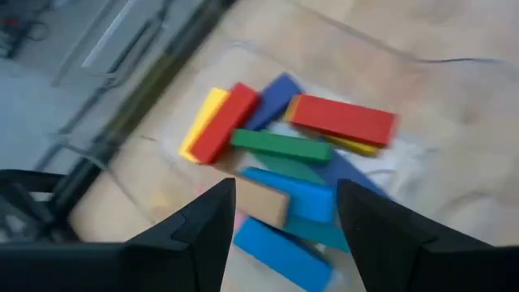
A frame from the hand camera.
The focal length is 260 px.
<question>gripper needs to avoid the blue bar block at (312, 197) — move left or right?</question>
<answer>Left.</answer>
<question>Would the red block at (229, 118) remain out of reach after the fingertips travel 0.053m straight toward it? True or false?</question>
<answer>True.</answer>
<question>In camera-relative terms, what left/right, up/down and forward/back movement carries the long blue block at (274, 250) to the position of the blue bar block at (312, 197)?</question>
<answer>0.027m right, then 0.039m up, then 0.003m back.</answer>
